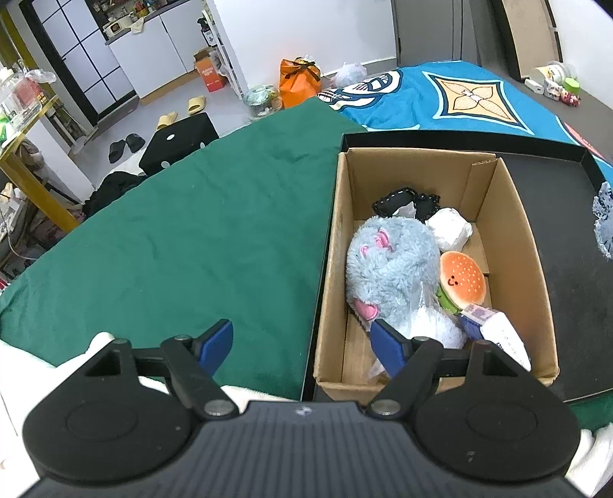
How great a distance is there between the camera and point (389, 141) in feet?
1.19

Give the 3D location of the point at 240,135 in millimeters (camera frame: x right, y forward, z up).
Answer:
(-110, 474, 217)

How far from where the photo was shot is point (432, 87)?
434mm

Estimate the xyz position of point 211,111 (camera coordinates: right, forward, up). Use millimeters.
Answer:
(-541, 1501, 873)

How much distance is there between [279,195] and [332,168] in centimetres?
8.3

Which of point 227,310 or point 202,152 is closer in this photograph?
point 227,310

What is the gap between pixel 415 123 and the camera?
0.39 meters

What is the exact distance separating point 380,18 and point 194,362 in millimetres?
1724

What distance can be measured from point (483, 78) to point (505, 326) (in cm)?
56.7

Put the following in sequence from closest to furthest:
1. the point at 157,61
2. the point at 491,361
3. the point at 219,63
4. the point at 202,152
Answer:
the point at 491,361, the point at 202,152, the point at 219,63, the point at 157,61

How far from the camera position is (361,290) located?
0.20m

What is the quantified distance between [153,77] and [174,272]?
238.1 centimetres

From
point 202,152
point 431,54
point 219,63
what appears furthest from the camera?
point 219,63

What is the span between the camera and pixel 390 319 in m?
0.19

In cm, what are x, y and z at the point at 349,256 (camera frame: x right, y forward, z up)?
(3.7, 21.5, -0.1)

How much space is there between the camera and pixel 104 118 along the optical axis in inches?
86.95

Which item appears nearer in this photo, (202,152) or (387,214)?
(387,214)

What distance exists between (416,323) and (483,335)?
0.178ft

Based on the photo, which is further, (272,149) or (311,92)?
(311,92)

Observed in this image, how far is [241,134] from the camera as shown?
1.559ft

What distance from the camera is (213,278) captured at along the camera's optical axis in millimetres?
329

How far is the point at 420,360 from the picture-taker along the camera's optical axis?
0.258 ft

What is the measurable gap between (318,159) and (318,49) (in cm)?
118.0
